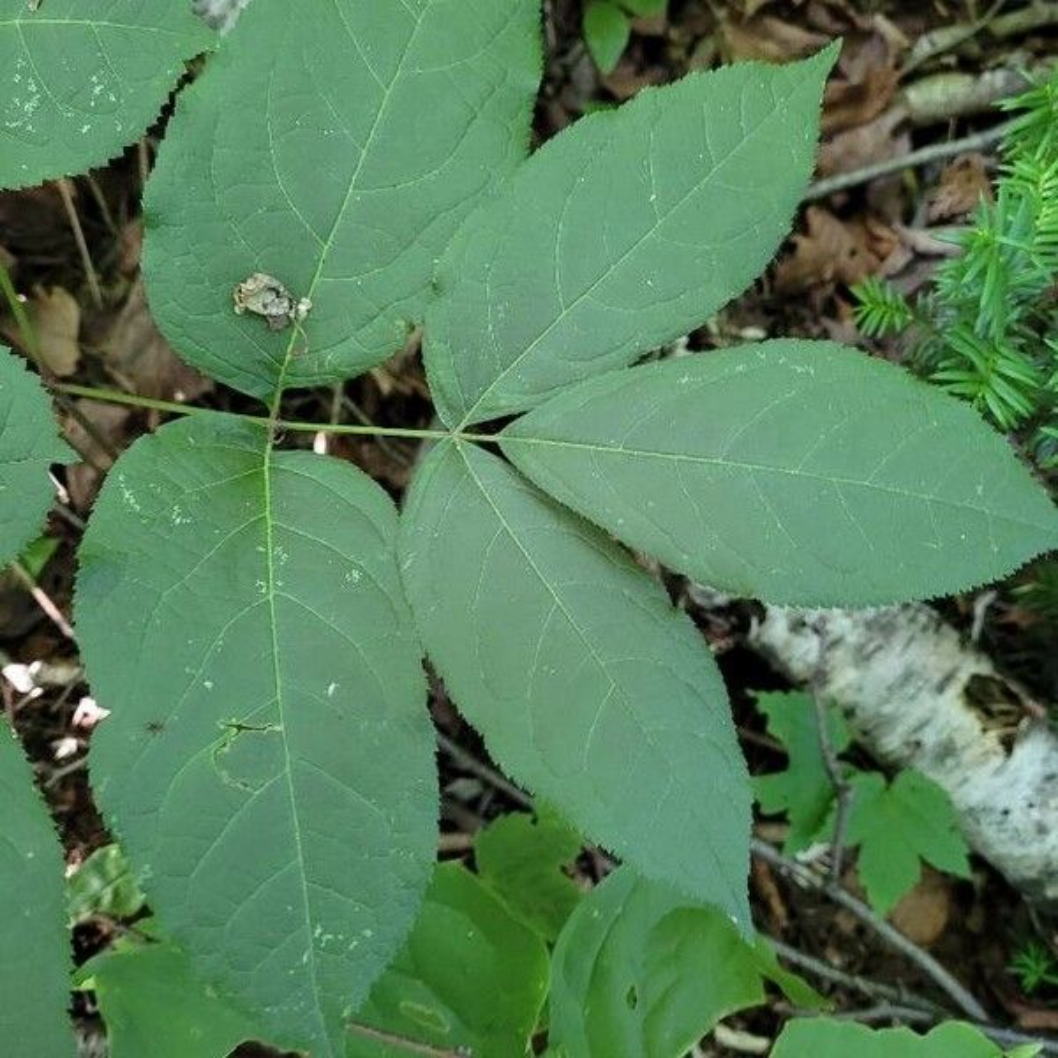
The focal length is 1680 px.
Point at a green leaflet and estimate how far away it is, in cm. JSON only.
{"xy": [577, 674], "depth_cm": 29.7}
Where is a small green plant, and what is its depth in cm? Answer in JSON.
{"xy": [870, 806], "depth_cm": 45.3}
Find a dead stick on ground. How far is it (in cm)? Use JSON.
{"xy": [873, 924], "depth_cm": 44.6}
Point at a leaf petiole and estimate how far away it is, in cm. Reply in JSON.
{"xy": [256, 418], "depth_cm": 31.9}
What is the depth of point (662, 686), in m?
0.298
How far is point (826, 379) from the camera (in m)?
0.301
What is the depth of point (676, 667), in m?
0.299
